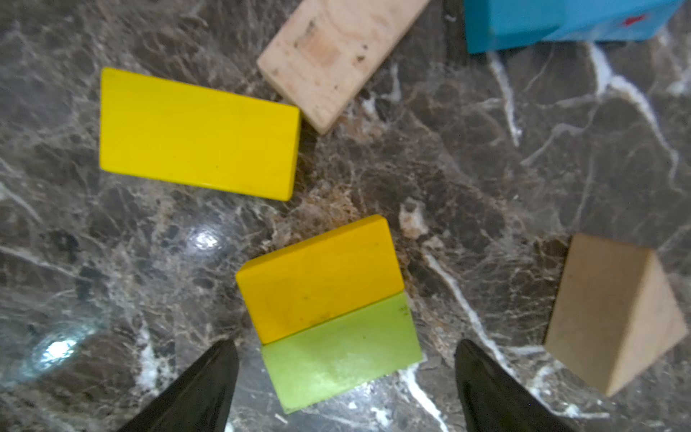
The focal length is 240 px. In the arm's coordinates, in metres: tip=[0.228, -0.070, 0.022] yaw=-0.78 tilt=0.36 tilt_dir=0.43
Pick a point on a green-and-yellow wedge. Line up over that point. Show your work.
Green-and-yellow wedge: at (328, 318)
Going straight down, the gripper lands at: (342, 350)
Gap right in the picture ≈ -0.005 m
Gap up in the picture ≈ 0.013 m
Picture right, in the arm's axes = (cos(yaw), sin(yaw)) = (cos(-0.78), sin(-0.78)) = (0.711, -0.703)
Picture up, in the arm's axes = (-sin(yaw), cos(yaw)) = (0.703, 0.711)
Move = gap right * picture right + gap up * picture up = -0.005 * (0.711, -0.703) + 0.013 * (0.703, 0.711) = (0.006, 0.013) m
New position = tip + move = (0.228, -0.070) + (0.006, 0.013) = (0.234, -0.057) m
Length of the move = sqrt(0.006^2 + 0.013^2) = 0.014 m
Already lined up (within 0.02 m)? 0.014 < 0.02, so yes
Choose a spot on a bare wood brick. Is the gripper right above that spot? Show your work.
Bare wood brick: at (333, 52)
Going straight down, the gripper lands at: (342, 350)
Gap right in the picture ≈ -0.003 m
Gap up in the picture ≈ 0.103 m
Picture right, in the arm's axes = (cos(yaw), sin(yaw)) = (cos(-0.78), sin(-0.78)) = (0.711, -0.703)
Picture up, in the arm's axes = (-sin(yaw), cos(yaw)) = (0.703, 0.711)
Move = gap right * picture right + gap up * picture up = -0.003 * (0.711, -0.703) + 0.103 * (0.703, 0.711) = (0.070, 0.075) m
New position = tip + move = (0.228, -0.070) + (0.070, 0.075) = (0.298, 0.005) m
Length of the move = sqrt(0.070^2 + 0.075^2) = 0.103 m
Lined up (within 0.02 m)? 0.103 >= 0.02, so no
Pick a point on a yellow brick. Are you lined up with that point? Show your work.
Yellow brick: at (198, 134)
Going straight down, the gripper lands at: (342, 350)
Gap right in the picture ≈ -0.047 m
Gap up in the picture ≈ 0.077 m
Picture right, in the arm's axes = (cos(yaw), sin(yaw)) = (cos(-0.78), sin(-0.78)) = (0.711, -0.703)
Picture up, in the arm's axes = (-sin(yaw), cos(yaw)) = (0.703, 0.711)
Move = gap right * picture right + gap up * picture up = -0.047 * (0.711, -0.703) + 0.077 * (0.703, 0.711) = (0.021, 0.088) m
New position = tip + move = (0.228, -0.070) + (0.021, 0.088) = (0.249, 0.018) m
Length of the move = sqrt(0.021^2 + 0.088^2) = 0.090 m
Lined up (within 0.02 m)? 0.090 >= 0.02, so no
